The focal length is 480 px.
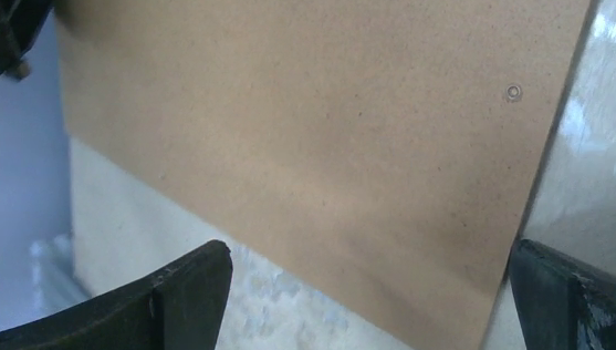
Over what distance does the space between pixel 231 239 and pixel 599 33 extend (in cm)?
18.5

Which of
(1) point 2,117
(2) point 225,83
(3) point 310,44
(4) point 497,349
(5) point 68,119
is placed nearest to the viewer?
(4) point 497,349

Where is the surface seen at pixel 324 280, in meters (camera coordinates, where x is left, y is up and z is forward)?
(-0.007, -0.045, 0.203)

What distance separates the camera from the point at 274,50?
0.19 meters

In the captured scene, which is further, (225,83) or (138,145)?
(138,145)

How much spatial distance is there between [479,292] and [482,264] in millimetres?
11

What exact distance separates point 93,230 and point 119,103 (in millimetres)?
115

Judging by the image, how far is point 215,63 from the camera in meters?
0.22

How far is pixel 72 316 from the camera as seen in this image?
0.09 m

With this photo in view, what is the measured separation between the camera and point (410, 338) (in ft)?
0.58

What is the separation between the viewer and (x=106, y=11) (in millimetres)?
274

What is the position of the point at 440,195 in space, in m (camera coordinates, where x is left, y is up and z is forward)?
(-0.044, -0.007, 0.154)

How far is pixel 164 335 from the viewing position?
10.5 centimetres

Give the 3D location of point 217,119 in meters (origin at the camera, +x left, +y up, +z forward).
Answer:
(0.040, 0.025, 0.229)

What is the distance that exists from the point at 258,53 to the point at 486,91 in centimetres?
9.9

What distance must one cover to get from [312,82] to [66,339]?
127 mm

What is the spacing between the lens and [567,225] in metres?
0.13

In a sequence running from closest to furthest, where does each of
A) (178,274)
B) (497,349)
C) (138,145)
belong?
(178,274) < (497,349) < (138,145)

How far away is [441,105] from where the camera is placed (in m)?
0.15

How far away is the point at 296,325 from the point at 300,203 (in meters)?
0.06

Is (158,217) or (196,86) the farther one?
(158,217)

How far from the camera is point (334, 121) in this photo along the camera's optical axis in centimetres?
18.0

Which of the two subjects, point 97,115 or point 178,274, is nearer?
point 178,274
